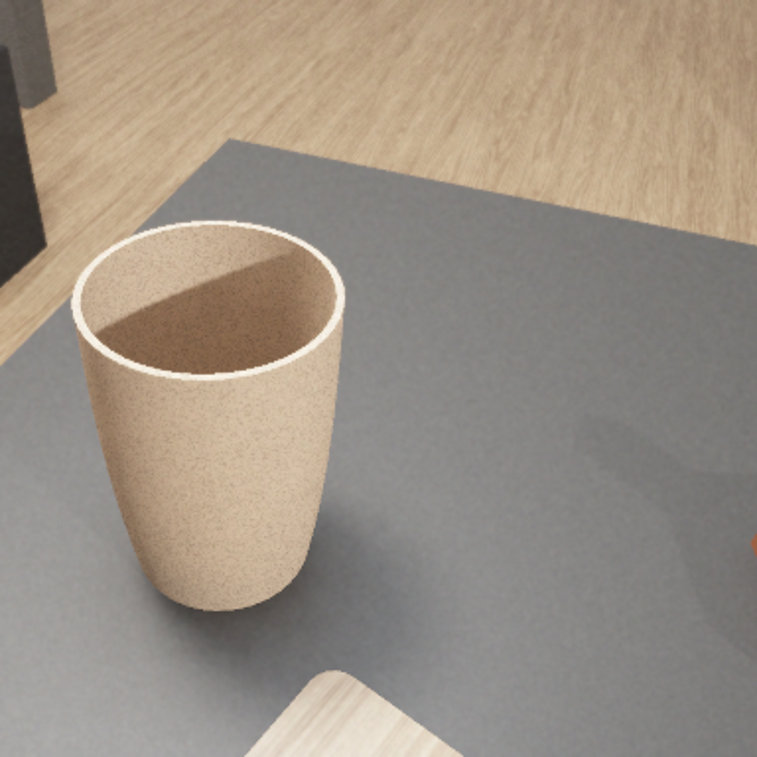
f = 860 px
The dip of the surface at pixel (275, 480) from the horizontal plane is 88°.
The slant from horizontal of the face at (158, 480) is 88°.
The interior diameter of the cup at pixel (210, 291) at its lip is 3.4 inches.
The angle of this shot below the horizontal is 41°.
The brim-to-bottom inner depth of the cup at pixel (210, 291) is 5.0 inches.
